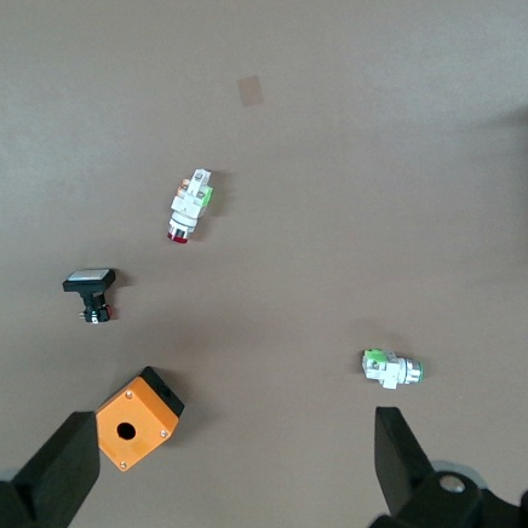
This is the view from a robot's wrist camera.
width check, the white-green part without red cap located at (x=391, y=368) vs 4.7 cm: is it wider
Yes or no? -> No
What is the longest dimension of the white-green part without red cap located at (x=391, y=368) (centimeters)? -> Looks like 6.7 cm.
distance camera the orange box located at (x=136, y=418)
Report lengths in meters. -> It's about 0.515 m away.
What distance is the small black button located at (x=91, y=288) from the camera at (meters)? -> It's roughly 0.523 m from the lens.
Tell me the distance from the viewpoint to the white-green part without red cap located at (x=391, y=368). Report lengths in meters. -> Somewhere near 0.511 m.
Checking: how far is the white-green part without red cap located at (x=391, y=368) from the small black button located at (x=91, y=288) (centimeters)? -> About 34.3 cm, straight-line.
